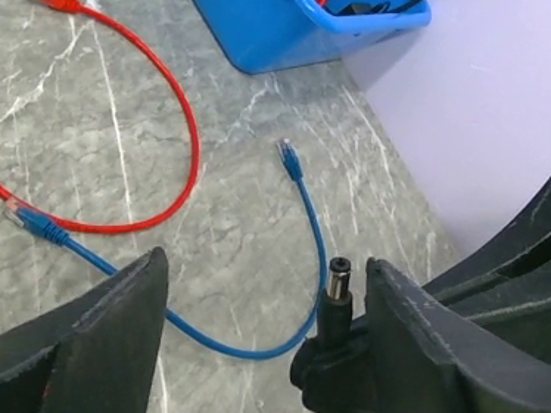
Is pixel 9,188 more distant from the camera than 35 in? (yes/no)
no
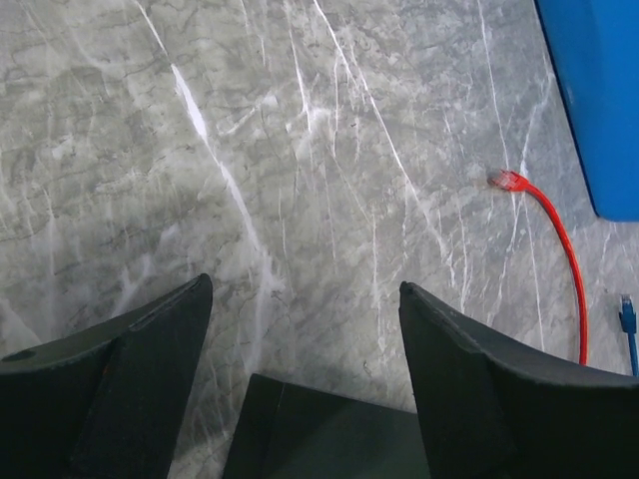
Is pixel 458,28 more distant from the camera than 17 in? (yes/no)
no
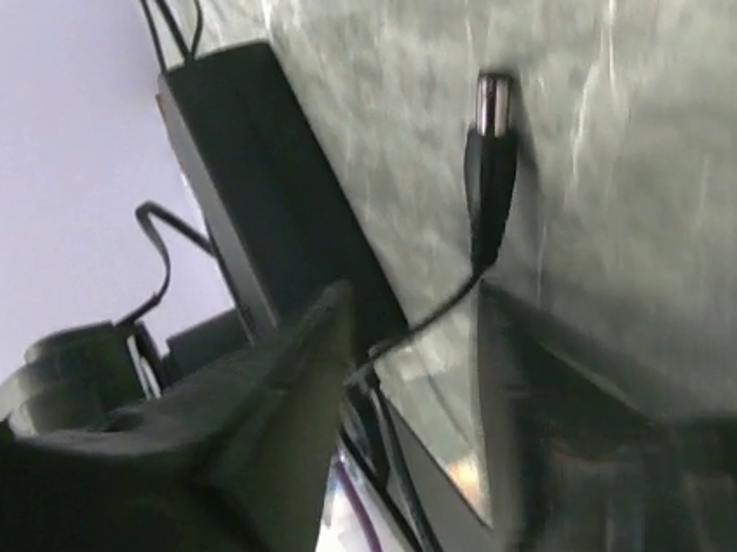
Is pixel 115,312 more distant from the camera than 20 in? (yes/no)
yes
